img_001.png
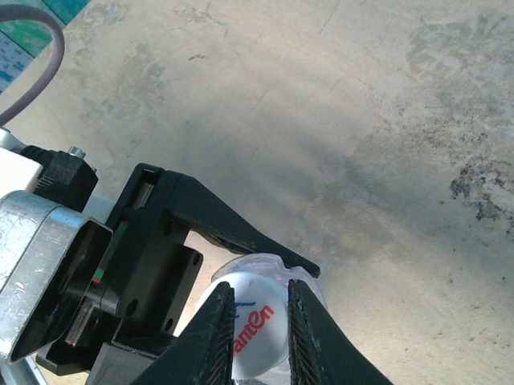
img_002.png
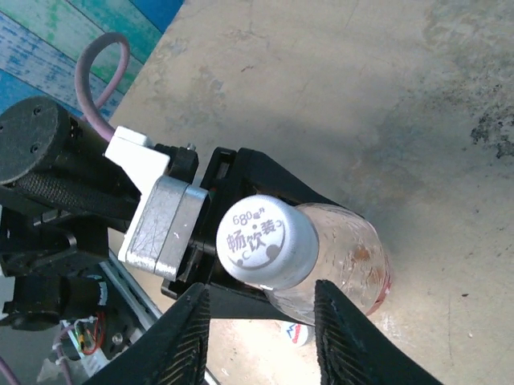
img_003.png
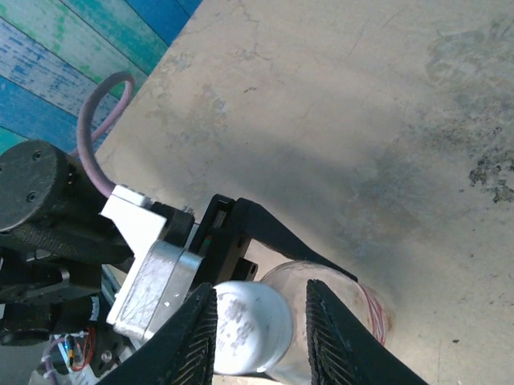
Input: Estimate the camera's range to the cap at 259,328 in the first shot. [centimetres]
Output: 10.3 centimeters.
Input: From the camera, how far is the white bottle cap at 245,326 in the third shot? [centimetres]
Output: 10.4 centimeters.
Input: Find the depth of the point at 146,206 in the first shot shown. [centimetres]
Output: 15.1 centimeters.
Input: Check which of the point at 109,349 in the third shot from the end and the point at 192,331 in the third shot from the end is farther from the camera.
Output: The point at 109,349 in the third shot from the end.
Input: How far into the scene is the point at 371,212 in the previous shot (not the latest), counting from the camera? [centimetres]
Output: 34.4 centimeters.
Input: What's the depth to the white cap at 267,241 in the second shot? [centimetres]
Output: 10.2 centimeters.
